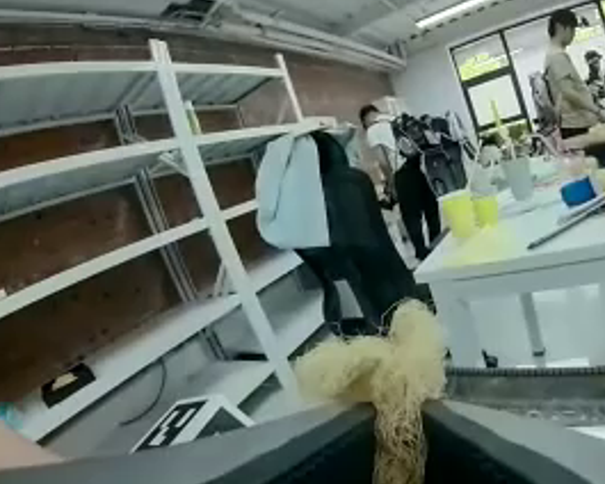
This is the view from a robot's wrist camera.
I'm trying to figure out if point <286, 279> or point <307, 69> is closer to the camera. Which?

point <286, 279>

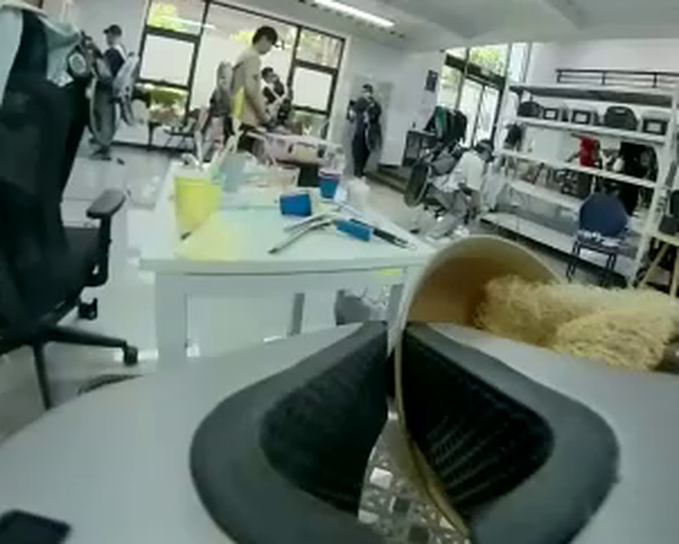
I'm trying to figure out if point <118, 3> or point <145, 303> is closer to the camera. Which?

point <145, 303>

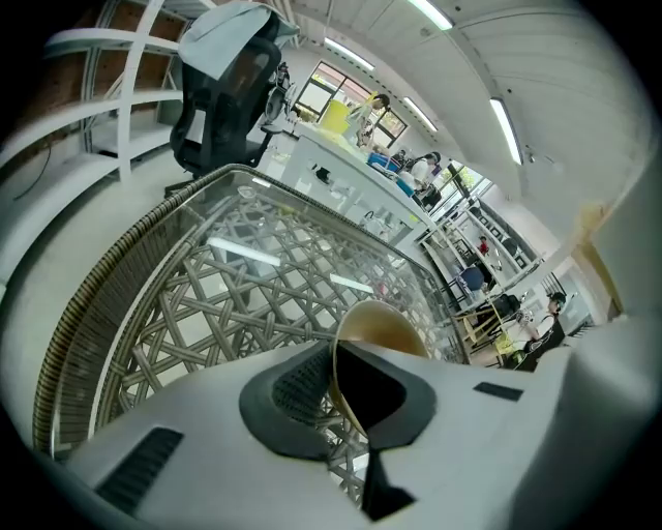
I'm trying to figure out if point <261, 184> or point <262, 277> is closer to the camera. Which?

point <262, 277>

